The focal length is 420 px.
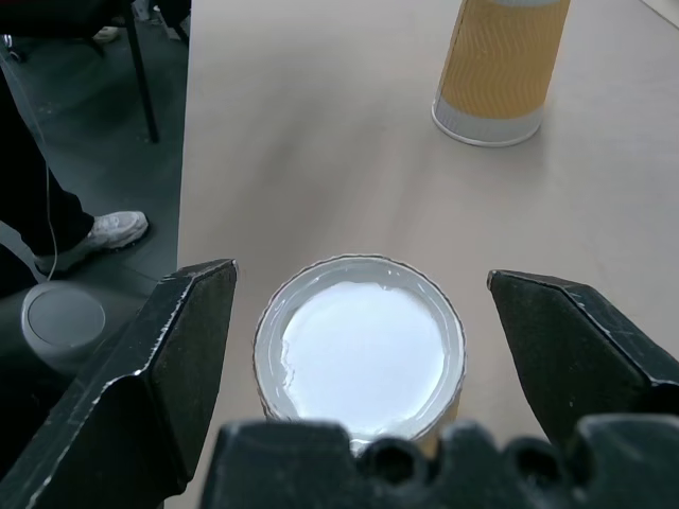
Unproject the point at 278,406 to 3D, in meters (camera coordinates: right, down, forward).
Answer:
(-0.013, 0.035, 0.094)

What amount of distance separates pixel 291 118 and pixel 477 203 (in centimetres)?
13.6

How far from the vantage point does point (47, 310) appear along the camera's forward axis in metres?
0.333

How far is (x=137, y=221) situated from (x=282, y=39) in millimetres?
1022

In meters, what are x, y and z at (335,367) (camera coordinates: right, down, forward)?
(0.000, 0.028, 0.103)

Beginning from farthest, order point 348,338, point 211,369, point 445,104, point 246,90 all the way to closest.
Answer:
point 246,90, point 445,104, point 348,338, point 211,369

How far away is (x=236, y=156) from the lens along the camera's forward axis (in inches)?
10.42

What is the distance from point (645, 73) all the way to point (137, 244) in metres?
1.231

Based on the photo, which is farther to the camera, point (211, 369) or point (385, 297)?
point (385, 297)

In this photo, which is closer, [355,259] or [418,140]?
[355,259]

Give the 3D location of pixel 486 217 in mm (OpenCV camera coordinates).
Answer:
(83, -19, 231)

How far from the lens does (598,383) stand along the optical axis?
6.6 cm

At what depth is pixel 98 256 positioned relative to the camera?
1.208 m

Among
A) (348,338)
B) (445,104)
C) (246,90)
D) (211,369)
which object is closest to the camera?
(211,369)

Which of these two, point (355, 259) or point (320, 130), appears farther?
point (320, 130)

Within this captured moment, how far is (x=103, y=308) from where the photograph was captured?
1.199ft

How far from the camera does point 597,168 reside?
25.0 cm

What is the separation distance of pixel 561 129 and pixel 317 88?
0.551 feet

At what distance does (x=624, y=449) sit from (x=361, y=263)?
0.074 metres

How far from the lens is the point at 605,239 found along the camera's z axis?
0.219 meters

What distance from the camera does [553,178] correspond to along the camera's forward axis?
24.6 cm

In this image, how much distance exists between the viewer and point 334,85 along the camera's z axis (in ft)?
1.009

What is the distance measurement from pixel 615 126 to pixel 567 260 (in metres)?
0.122
